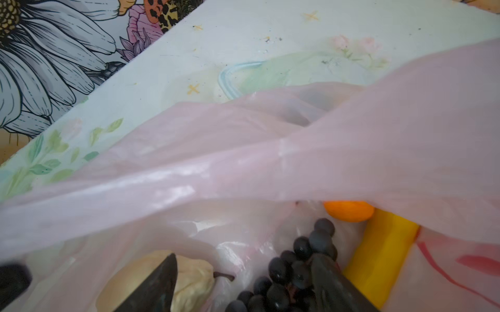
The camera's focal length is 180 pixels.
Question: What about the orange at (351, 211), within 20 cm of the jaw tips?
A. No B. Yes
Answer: B

